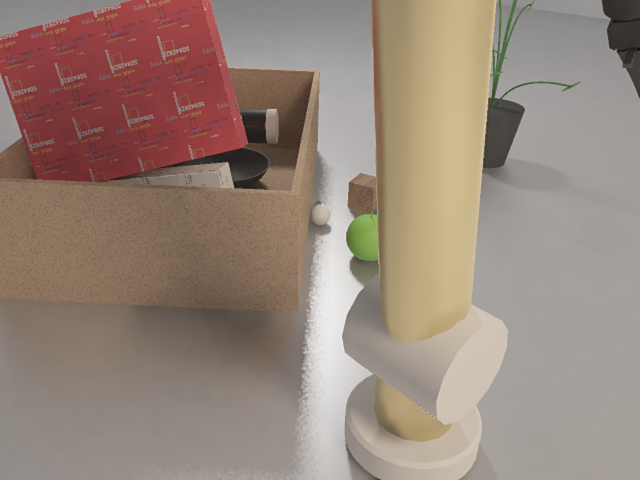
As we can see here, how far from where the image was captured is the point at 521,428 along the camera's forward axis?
0.632 meters

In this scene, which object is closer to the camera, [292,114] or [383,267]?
[383,267]

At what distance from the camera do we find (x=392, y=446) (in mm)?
561

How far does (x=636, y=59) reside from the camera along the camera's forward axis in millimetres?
639

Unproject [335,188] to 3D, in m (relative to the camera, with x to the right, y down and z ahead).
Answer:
(0.029, -0.097, 1.144)

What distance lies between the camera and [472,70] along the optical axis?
379mm

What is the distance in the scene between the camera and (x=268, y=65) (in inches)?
77.48

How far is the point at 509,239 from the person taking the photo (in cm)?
99.0

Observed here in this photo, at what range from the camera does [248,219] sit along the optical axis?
2.402 feet

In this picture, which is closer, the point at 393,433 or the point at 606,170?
the point at 393,433

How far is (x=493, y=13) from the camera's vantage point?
14.86 inches

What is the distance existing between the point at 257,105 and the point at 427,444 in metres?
0.877

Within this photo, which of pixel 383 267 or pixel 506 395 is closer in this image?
pixel 383 267

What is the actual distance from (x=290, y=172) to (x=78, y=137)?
45.6 cm

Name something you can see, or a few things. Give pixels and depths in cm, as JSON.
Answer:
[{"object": "block", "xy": [362, 193], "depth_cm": 105.0}]

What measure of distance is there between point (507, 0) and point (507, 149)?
244.5 centimetres

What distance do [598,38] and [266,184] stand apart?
6.709 ft

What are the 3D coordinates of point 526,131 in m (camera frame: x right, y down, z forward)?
(0.499, -0.262, 1.469)
